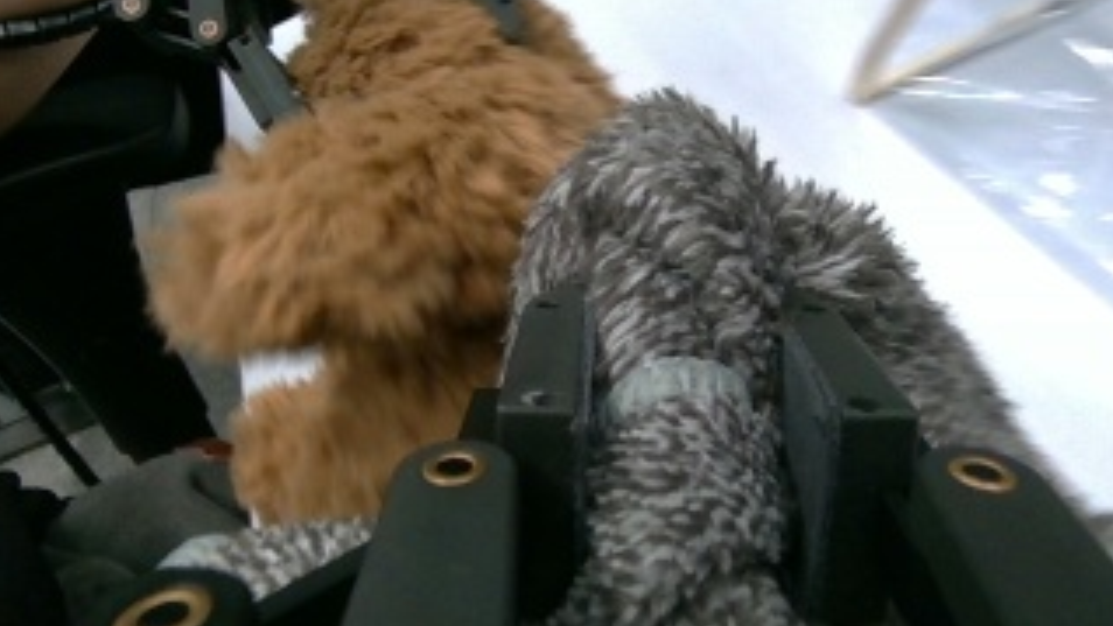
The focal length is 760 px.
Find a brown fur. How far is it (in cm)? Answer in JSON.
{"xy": [344, 246], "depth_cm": 16.3}
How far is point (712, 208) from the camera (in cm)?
10.5
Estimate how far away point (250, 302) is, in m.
0.160
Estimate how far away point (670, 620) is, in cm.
7.0
